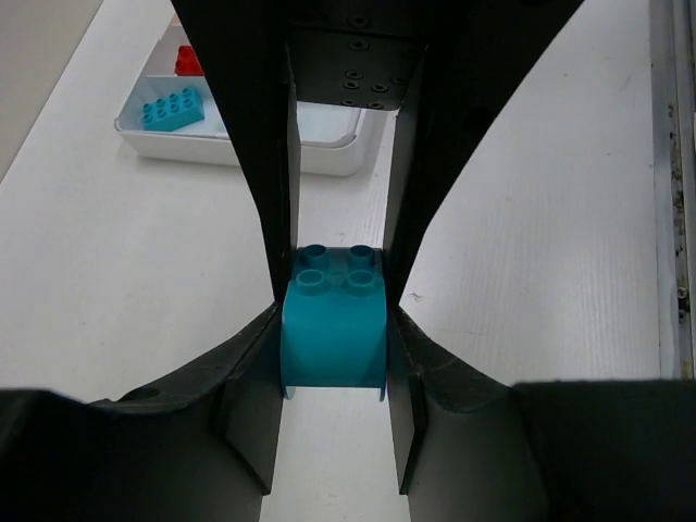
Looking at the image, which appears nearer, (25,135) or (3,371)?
(3,371)

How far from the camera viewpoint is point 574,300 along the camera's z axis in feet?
1.090

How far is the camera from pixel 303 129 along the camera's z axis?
0.436 meters

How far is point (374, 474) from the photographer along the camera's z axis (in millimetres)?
312

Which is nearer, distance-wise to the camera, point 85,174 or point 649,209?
point 649,209

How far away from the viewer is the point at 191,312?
1.282ft

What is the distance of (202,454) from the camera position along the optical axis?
0.066 meters

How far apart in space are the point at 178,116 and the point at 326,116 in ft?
0.540

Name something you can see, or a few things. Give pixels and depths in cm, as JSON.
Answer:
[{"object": "plate", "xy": [326, 125], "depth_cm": 43.3}, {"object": "tray", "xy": [196, 146], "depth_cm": 42.5}]

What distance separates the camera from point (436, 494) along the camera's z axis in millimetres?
69

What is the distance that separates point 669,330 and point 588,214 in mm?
107

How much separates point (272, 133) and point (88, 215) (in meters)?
0.441

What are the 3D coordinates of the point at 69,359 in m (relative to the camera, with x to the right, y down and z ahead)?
(-0.266, 0.087, 0.397)

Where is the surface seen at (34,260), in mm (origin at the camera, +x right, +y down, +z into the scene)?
(-339, -7, 450)

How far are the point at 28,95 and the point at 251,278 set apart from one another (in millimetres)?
407

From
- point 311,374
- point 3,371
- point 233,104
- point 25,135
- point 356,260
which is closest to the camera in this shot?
point 233,104

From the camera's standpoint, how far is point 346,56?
122mm

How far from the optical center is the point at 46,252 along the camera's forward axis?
1.478 ft
